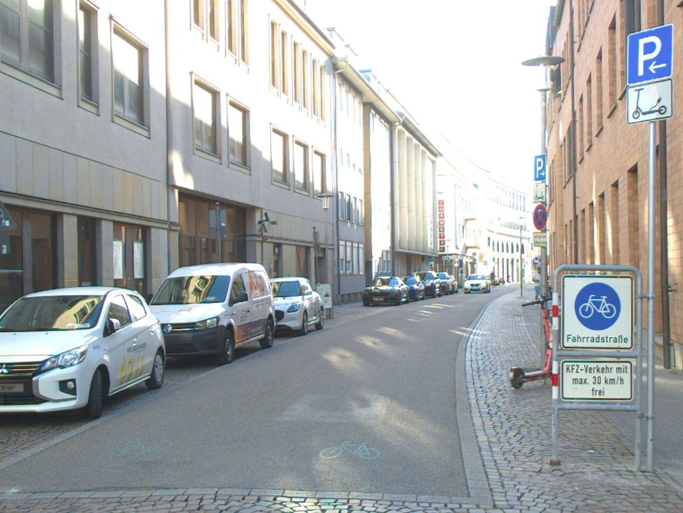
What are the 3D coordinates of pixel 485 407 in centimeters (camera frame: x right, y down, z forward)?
(170, 171, 987)

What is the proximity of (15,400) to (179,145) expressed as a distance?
47.6ft

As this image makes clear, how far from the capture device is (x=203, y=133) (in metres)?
25.2

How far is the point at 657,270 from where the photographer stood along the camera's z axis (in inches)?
611

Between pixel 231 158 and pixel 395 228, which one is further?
pixel 395 228

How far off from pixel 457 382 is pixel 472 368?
1.81 m

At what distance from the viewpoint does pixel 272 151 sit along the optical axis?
32361 millimetres

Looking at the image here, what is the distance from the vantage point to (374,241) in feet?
170

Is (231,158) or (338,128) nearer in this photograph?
(231,158)

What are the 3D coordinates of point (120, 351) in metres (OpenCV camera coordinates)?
(-2.80, 1.14, 10.46)

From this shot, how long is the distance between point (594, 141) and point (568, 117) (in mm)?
10619

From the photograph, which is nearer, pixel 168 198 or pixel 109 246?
pixel 109 246

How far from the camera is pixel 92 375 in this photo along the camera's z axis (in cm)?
946

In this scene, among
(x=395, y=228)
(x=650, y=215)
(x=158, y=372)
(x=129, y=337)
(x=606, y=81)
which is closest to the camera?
(x=129, y=337)

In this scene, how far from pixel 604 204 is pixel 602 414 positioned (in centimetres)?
1566

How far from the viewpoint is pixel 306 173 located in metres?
37.4

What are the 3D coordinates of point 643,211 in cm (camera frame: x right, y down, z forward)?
(651, -91, 1810)

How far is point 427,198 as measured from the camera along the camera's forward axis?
238ft

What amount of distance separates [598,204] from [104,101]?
14038 millimetres

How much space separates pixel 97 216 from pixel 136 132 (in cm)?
312

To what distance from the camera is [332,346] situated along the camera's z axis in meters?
17.6

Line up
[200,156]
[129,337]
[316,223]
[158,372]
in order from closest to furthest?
1. [129,337]
2. [158,372]
3. [200,156]
4. [316,223]

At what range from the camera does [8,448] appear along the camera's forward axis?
27.3ft
